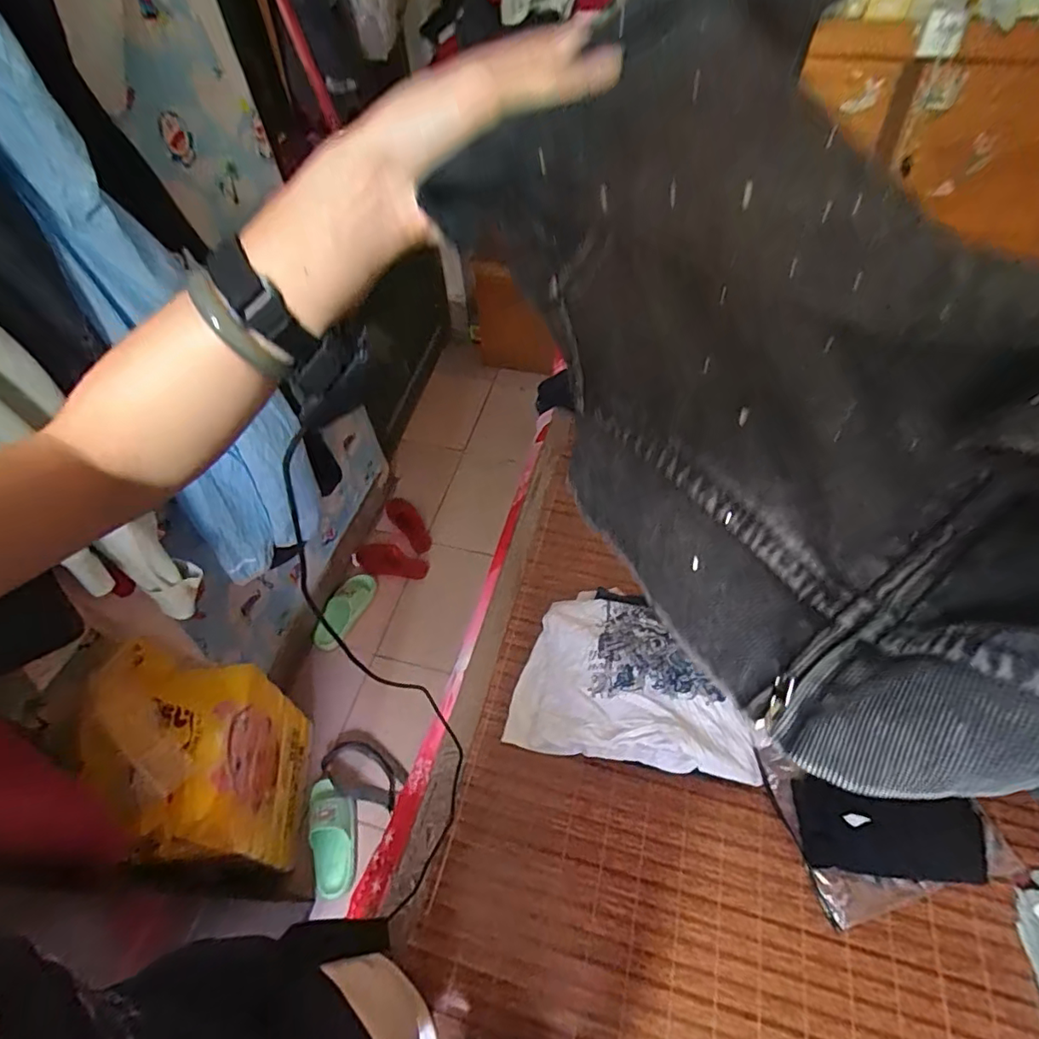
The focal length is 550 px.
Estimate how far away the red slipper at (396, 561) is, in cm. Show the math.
Edge pixels: (353, 557), (429, 563)
Real size across the view ~ 23.1 cm
Apparent size = sqrt((429 - 353)**2 + (563 - 557)**2) = 76 px
Depth = focal length * real size / apparent size = 550 * 23.1 / 76 = 167.2 cm
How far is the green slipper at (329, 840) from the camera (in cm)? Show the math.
Edge pixels: (329, 779), (329, 902)
Real size across the view ~ 27.7 cm
Apparent size = 902 - 779 = 123 px
Depth = focal length * real size / apparent size = 550 * 27.7 / 123 = 123.9 cm
